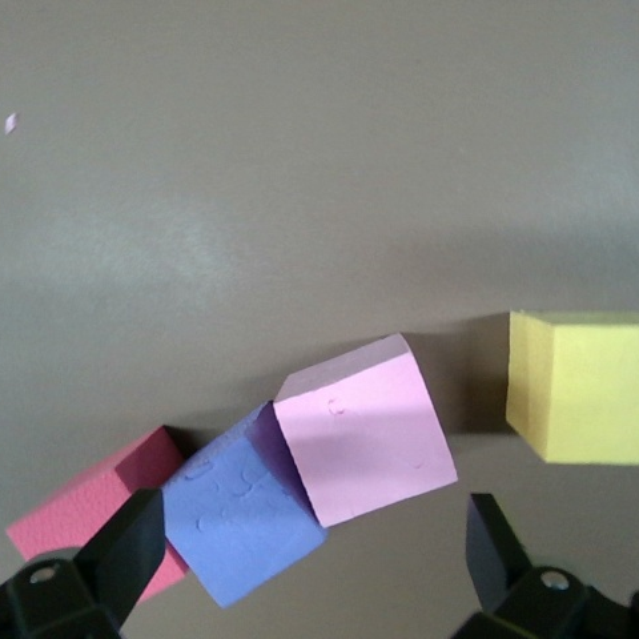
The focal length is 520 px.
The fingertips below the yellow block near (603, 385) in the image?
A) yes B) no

A)

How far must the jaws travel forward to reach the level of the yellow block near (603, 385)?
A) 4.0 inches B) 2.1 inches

B)

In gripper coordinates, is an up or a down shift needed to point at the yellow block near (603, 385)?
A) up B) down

A)

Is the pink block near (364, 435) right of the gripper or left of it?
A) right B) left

A)

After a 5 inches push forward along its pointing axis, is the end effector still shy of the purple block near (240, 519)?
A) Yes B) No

B)

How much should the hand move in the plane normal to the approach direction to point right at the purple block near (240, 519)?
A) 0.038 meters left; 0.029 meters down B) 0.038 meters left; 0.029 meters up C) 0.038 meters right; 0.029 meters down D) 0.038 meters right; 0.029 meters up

A)

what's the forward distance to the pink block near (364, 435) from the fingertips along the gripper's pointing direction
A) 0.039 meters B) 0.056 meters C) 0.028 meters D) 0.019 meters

B)

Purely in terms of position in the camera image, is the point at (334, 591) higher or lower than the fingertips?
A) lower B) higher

A)

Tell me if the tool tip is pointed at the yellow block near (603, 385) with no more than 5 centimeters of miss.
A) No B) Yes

A)

